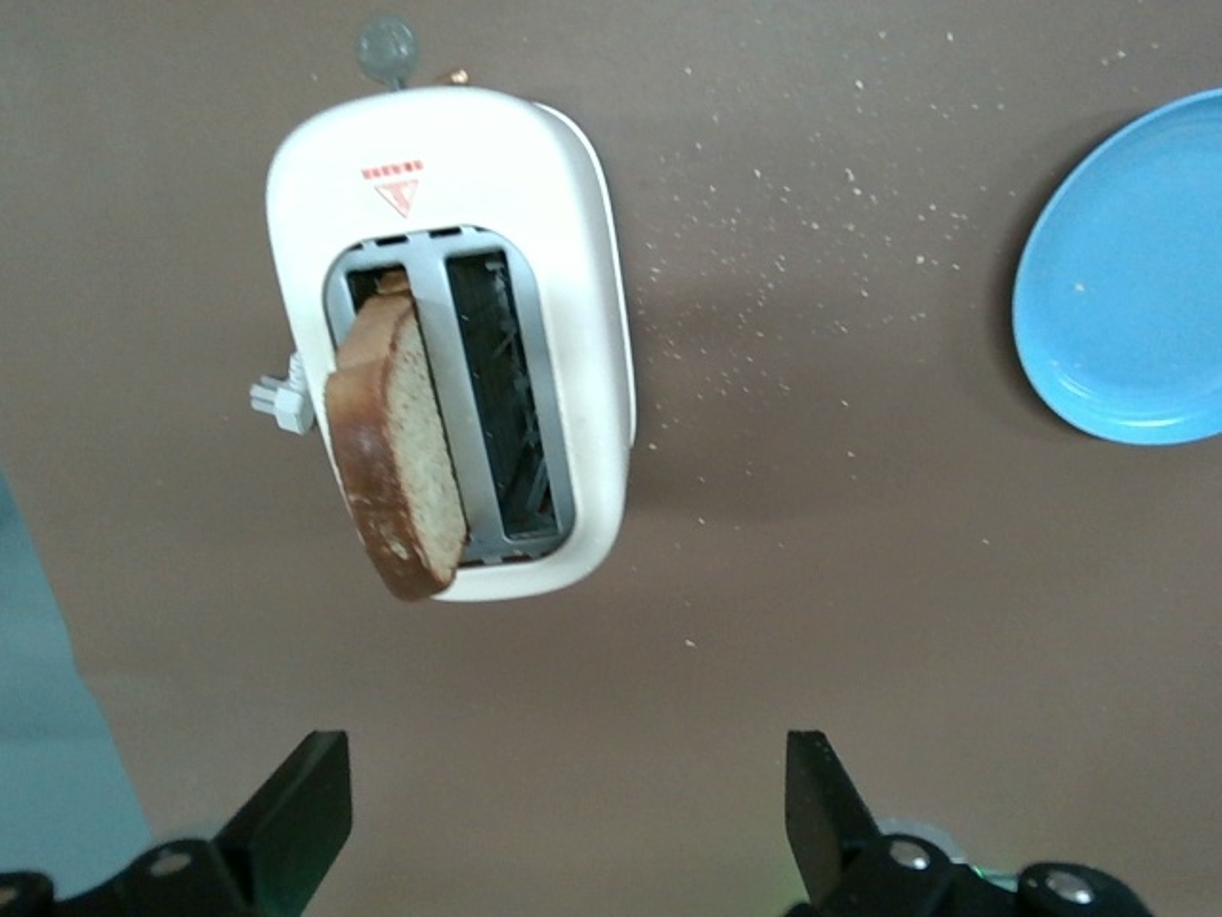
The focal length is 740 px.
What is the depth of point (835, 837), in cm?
11.4
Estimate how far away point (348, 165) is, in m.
0.28
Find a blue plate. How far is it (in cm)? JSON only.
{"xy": [1117, 291], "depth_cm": 43.8}
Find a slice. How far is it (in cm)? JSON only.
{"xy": [384, 415], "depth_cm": 24.7}
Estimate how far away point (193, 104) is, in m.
0.42
